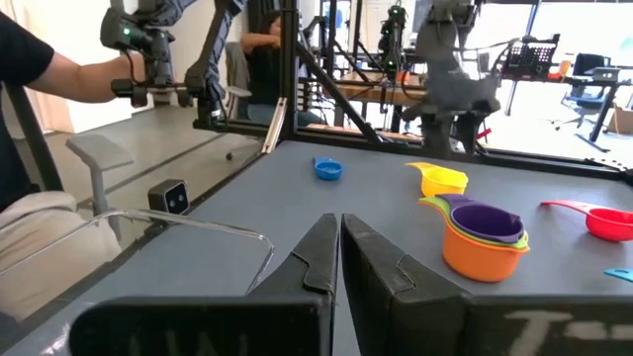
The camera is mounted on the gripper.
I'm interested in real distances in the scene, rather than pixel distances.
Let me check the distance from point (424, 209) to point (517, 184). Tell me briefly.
distance from point (424, 209) to point (517, 184) is roughly 26.1 cm

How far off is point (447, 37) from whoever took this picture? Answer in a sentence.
In this image, the depth of point (447, 37) is roughly 49.5 cm.

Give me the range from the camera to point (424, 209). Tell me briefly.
The camera sees point (424, 209) at a depth of 52.8 cm.

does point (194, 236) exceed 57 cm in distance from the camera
Nope

